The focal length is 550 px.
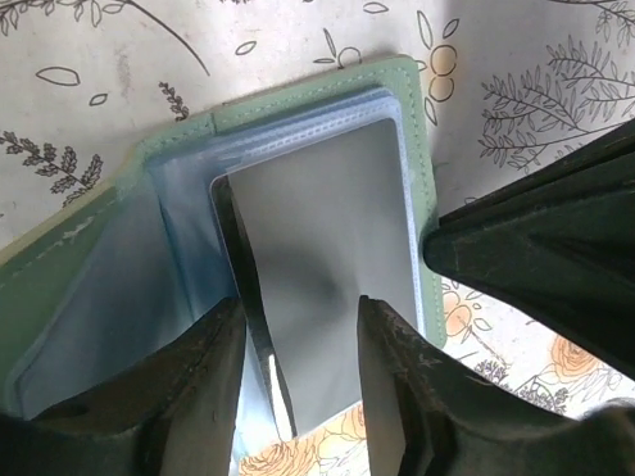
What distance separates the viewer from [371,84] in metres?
0.149

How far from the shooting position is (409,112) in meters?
0.157

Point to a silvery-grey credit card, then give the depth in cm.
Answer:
(332, 238), 15.7 cm

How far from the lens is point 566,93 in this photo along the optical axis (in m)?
0.189

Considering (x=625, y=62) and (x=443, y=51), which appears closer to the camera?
(x=443, y=51)

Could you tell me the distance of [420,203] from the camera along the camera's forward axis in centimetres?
17.1

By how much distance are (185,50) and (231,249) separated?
0.050m

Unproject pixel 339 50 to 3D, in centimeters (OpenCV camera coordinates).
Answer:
(0.6, -5.0, 14.7)

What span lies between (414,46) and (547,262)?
71 mm

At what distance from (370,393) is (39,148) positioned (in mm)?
93

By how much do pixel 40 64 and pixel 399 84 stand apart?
91mm

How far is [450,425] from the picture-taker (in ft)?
0.208

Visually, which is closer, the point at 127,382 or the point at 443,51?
the point at 127,382

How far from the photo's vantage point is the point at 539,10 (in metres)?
0.172

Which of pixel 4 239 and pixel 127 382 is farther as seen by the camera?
pixel 4 239

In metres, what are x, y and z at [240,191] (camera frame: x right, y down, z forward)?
(-0.020, -0.012, 0.141)

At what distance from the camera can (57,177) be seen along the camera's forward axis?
0.416 feet

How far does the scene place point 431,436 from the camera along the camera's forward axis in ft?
0.206
